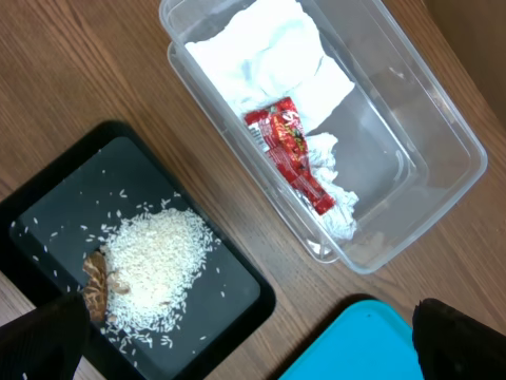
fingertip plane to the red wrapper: 12 inches
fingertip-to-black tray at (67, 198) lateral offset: left: 8 inches
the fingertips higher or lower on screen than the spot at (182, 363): higher
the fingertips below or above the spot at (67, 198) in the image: below
